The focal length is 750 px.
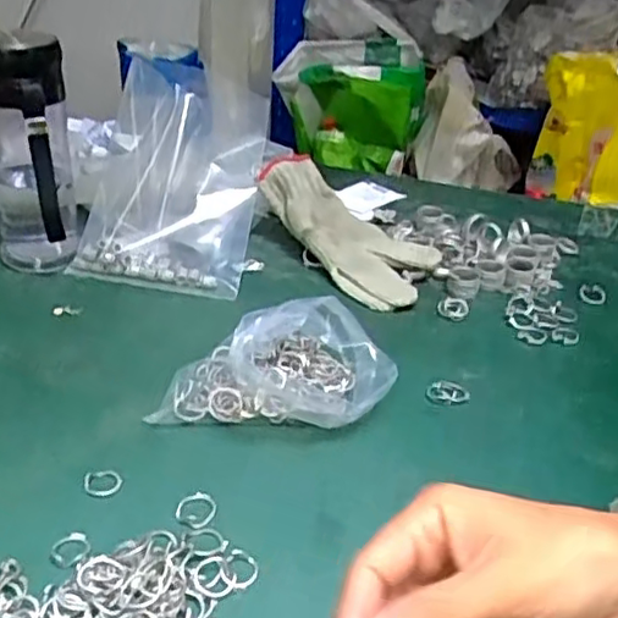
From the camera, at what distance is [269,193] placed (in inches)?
27.14

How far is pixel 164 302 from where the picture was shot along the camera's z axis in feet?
2.007

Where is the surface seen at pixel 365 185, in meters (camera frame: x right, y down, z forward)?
(0.062, -0.134, 0.809)

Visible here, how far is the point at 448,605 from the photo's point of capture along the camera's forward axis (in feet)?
0.787

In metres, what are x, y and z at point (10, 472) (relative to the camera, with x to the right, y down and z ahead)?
(-0.176, 0.096, 0.445)

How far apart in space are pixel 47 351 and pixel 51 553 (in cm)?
18.7

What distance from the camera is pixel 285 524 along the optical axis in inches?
16.23

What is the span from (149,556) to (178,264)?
306mm

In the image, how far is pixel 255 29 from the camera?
28.49 inches

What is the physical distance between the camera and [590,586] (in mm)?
248

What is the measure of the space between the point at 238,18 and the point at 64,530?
1.659 ft

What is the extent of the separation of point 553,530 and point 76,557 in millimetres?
246

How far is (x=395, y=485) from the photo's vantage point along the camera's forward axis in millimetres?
439

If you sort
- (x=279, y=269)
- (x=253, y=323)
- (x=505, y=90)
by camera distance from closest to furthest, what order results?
(x=253, y=323), (x=279, y=269), (x=505, y=90)

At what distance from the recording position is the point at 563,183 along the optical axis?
1719mm

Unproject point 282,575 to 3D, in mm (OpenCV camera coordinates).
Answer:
(-14, 139, 385)

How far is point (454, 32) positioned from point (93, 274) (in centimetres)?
144.1

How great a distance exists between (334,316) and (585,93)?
1.176 m

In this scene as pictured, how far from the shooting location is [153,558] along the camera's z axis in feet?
1.243

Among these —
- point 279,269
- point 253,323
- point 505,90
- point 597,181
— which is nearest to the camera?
point 253,323

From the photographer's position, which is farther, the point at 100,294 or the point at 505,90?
the point at 505,90

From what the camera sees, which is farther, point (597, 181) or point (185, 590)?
point (597, 181)

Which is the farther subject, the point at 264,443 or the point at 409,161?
the point at 409,161
